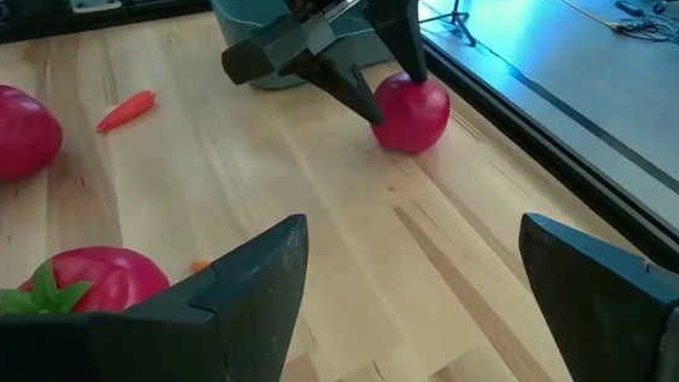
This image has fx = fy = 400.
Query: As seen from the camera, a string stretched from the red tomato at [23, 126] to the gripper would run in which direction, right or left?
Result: right
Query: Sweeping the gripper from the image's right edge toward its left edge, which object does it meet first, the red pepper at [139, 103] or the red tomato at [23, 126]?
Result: the red pepper
